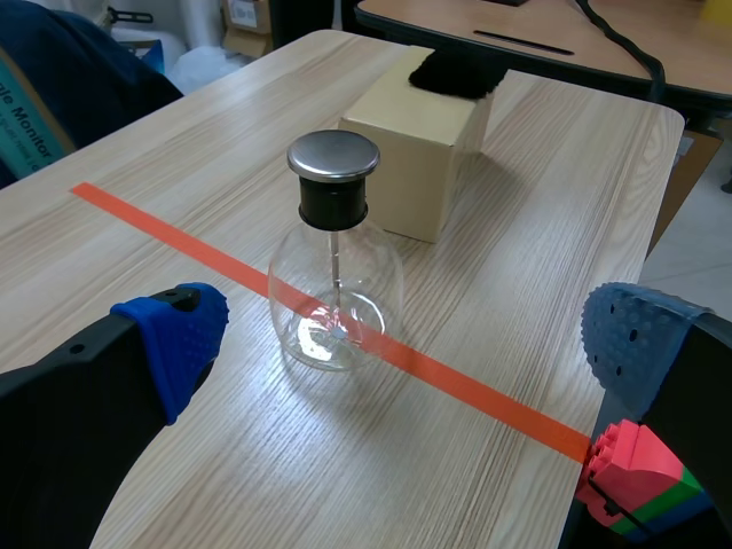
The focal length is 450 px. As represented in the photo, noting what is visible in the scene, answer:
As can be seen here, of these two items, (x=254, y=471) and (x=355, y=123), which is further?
(x=355, y=123)

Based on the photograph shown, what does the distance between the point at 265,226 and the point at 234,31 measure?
2.05 m

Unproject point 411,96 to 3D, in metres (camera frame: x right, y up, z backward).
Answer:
(0.040, 0.154, -0.392)

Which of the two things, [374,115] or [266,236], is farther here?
[266,236]

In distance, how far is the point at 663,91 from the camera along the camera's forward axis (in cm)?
66.1

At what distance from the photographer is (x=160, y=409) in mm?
92

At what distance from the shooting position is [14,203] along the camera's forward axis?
1.498 ft

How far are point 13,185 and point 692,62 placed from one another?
947 millimetres

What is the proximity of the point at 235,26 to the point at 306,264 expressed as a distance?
221.5 centimetres

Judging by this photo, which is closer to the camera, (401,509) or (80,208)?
(401,509)

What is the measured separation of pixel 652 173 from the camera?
49.3 centimetres

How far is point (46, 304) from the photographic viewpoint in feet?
1.20

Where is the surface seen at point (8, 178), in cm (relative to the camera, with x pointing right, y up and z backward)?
(-41.2, 11.1, -52.0)

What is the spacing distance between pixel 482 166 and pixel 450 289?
19.0 centimetres

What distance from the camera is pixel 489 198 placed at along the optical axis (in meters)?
0.46

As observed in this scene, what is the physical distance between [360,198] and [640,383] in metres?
0.18

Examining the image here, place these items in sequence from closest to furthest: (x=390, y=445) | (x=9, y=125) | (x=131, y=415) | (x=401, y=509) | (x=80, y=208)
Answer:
(x=131, y=415)
(x=401, y=509)
(x=390, y=445)
(x=80, y=208)
(x=9, y=125)

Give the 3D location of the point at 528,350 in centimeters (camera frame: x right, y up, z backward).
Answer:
(12.2, -5.7, -33.6)

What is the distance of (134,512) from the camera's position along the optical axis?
0.850 feet

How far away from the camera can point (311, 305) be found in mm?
280

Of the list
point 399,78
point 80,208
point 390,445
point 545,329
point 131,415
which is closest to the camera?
point 131,415

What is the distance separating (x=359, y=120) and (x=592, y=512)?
323 millimetres

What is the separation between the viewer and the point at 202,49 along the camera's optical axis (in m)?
2.11
